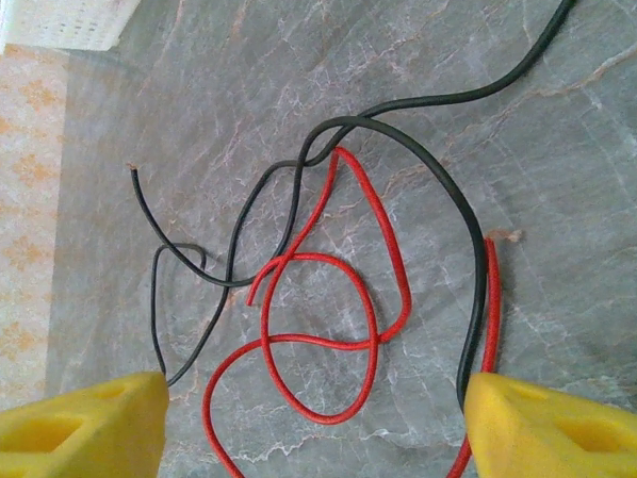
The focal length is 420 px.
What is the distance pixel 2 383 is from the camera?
25.14 inches

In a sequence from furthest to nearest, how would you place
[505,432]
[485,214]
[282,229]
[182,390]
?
[182,390] > [282,229] > [485,214] > [505,432]

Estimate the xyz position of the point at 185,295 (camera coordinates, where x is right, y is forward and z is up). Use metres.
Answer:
(-0.092, 0.288, -0.039)

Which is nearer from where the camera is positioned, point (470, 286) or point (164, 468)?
point (470, 286)

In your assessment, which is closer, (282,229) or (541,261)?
(541,261)

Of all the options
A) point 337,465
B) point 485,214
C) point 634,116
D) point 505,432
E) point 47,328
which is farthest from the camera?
point 47,328

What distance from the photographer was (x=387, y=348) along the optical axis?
15.7 centimetres

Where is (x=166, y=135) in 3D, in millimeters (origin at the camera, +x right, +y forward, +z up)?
(-124, 339, 85)

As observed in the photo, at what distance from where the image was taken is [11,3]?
355mm

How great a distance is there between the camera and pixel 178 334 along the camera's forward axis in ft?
0.955

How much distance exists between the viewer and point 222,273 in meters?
0.253

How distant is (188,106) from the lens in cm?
31.3

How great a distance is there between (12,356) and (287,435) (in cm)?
66.0

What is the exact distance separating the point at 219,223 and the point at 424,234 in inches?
5.88

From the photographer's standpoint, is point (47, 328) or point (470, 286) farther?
point (47, 328)

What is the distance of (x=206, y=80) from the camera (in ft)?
0.965

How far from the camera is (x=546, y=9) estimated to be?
0.124 meters

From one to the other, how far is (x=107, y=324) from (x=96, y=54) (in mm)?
372

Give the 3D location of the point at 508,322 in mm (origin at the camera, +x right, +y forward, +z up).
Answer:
(57, 125, -25)

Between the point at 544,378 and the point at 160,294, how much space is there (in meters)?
0.275

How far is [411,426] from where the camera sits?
146 millimetres

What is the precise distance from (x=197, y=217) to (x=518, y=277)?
0.708 ft

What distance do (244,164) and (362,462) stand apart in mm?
166
